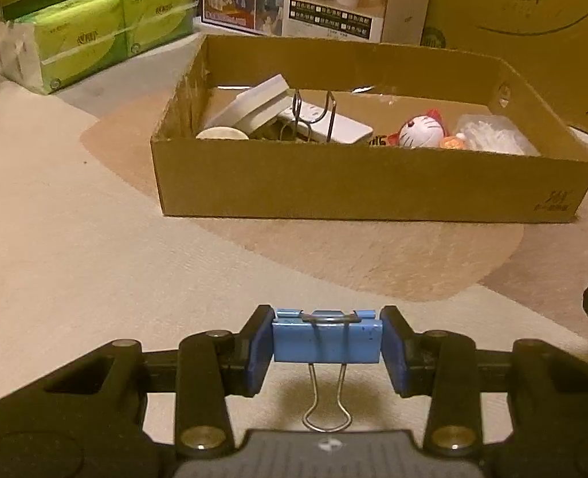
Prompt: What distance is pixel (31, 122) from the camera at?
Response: 39.4 centimeters.

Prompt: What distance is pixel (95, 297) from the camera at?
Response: 24.7 centimeters.

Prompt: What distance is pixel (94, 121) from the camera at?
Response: 39.5 centimeters.

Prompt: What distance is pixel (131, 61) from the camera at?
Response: 51.3 centimeters.

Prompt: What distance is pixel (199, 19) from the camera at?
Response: 64.4 centimeters.

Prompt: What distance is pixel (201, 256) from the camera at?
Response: 27.8 centimeters.

